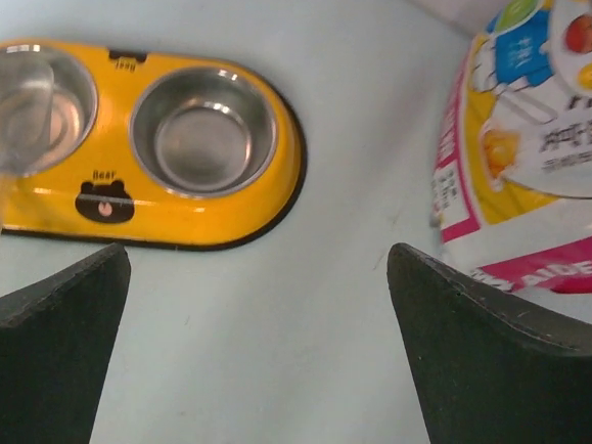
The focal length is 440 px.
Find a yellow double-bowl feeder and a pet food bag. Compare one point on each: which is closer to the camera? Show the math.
Yellow double-bowl feeder: pixel (171, 168), depth: about 43.4 cm
Pet food bag: pixel (561, 170), depth: about 30.0 cm
Depths: 30.0 < 43.4
Closer: pet food bag
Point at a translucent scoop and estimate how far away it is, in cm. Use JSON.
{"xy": [13, 124], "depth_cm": 41.2}
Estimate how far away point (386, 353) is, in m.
0.40
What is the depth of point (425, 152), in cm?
48.4
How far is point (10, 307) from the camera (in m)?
0.09
